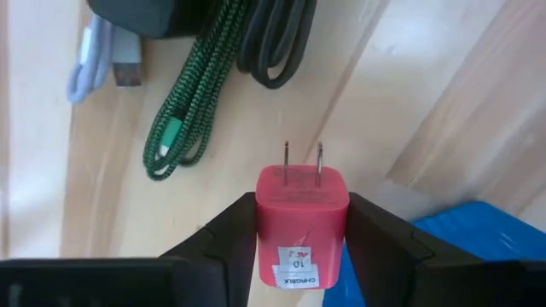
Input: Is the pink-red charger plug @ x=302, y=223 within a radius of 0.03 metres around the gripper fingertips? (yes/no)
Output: Yes
